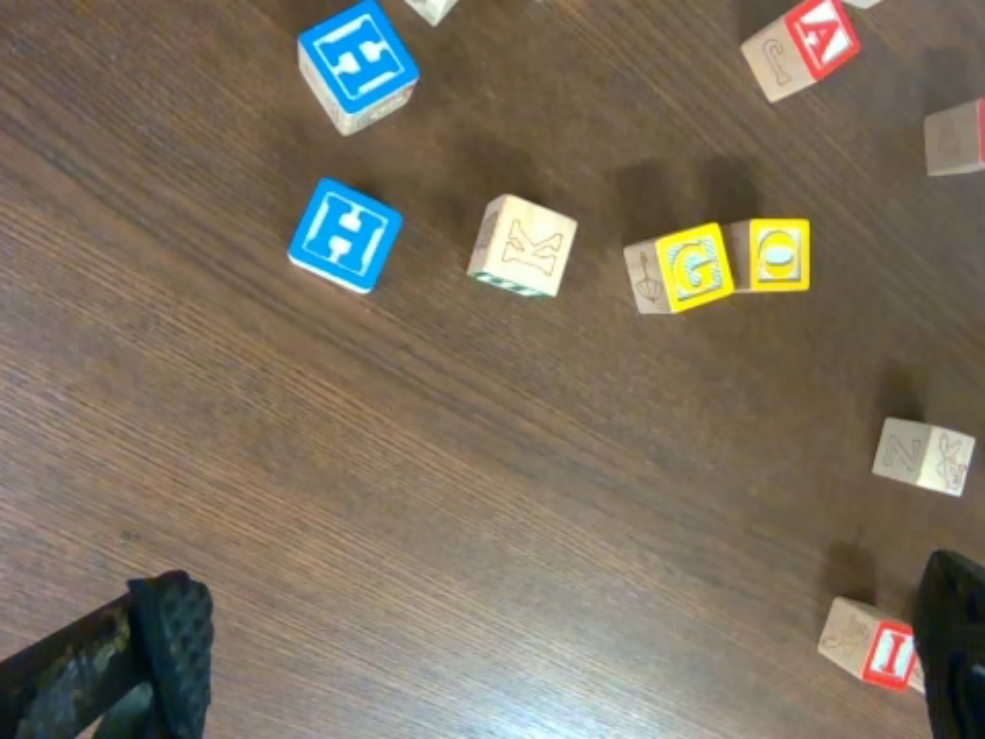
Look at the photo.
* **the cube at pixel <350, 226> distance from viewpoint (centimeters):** 23.0
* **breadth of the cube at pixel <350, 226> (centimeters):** 3.0
